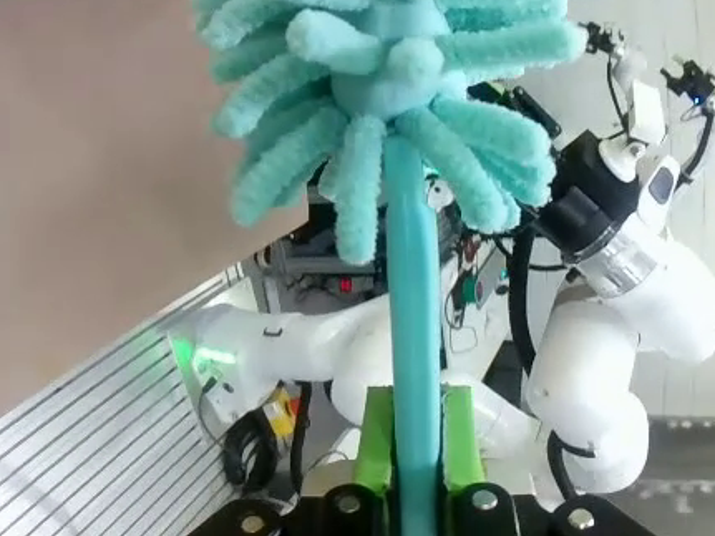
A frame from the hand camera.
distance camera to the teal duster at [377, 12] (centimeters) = 10.2
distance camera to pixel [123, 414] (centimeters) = 88.5
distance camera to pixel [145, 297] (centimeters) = 75.4
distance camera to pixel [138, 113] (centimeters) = 73.1
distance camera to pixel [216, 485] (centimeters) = 107.3
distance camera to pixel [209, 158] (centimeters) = 86.1
